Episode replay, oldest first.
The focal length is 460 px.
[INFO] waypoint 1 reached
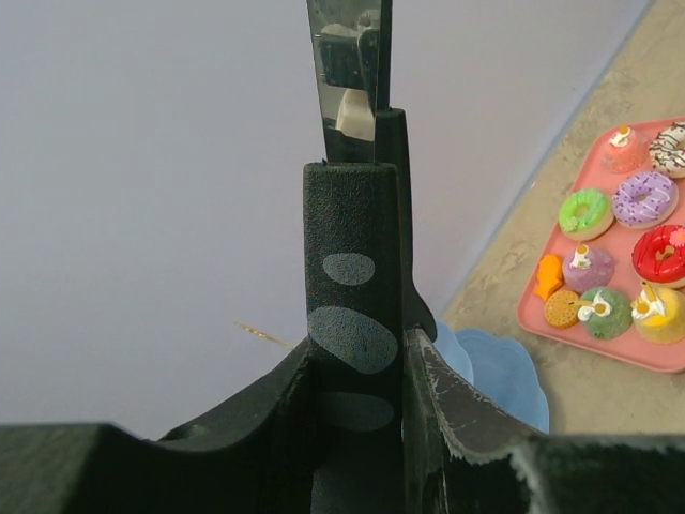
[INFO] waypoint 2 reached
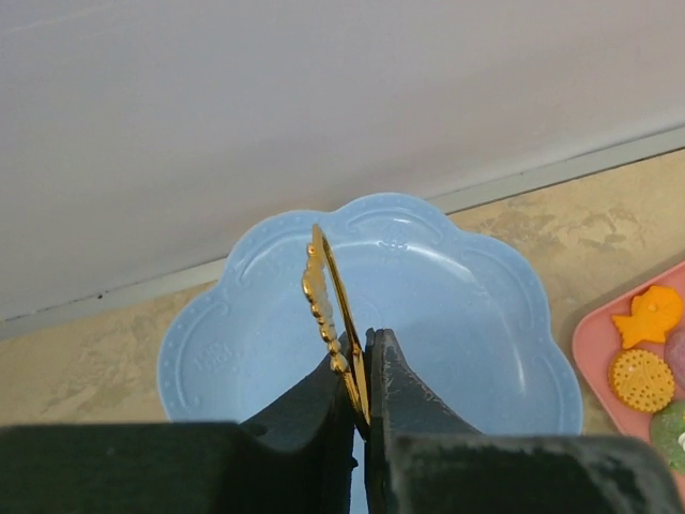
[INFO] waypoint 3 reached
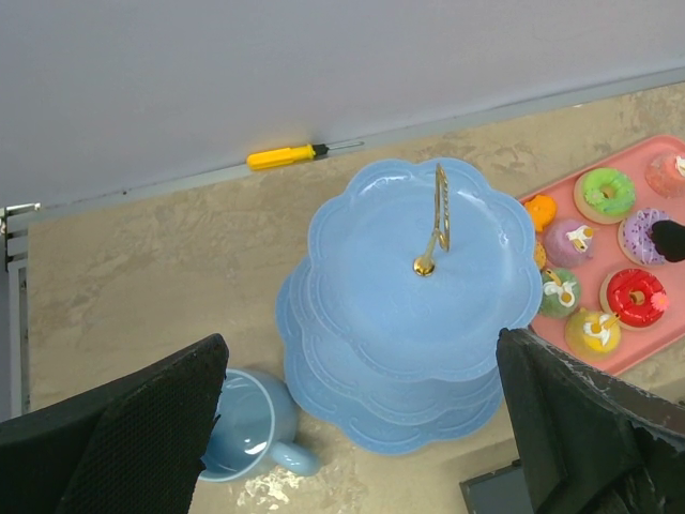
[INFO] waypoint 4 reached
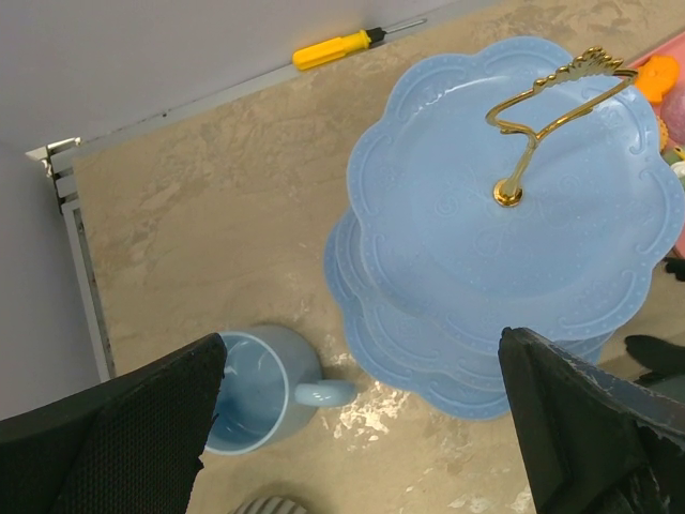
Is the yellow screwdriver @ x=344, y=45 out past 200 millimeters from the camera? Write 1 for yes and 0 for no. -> 1
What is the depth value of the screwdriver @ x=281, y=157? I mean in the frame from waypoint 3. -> around 585 millimeters
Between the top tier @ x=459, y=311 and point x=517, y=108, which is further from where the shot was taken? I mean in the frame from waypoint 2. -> point x=517, y=108
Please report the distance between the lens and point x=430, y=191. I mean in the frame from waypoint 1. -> around 671 millimeters
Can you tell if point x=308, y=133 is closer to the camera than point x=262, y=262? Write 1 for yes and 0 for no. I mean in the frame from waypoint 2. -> 0
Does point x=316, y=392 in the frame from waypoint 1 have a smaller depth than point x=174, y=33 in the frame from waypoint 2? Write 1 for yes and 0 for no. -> 1
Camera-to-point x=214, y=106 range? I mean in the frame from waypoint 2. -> around 303 millimeters
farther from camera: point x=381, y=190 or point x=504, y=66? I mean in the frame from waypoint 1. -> point x=504, y=66
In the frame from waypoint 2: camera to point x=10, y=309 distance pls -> around 469 millimeters
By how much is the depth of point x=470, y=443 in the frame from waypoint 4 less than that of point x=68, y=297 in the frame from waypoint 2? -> 77 millimeters
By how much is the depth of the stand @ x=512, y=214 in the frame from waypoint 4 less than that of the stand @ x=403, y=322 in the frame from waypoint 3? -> 73 millimeters
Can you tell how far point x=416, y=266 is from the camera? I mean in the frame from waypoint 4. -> around 224 millimeters
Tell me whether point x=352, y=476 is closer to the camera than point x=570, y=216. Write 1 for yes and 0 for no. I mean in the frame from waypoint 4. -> 0
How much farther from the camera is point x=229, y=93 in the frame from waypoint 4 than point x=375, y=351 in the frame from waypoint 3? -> 223 millimeters
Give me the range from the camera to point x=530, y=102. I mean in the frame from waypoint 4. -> around 226 millimeters
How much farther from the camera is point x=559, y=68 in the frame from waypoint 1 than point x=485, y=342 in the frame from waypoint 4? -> 474 millimeters
